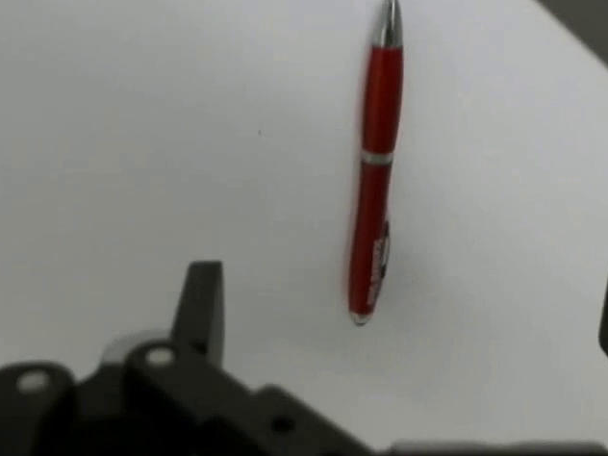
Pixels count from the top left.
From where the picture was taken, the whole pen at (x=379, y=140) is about 25.6 centimeters away.
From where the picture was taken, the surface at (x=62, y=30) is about 22.6 centimeters away.
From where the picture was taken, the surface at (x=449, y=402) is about 35.0 centimeters away.
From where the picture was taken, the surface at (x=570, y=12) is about 24.2 centimeters away.
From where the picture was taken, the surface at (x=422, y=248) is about 29.4 centimeters away.
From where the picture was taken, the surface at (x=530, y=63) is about 25.1 centimeters away.
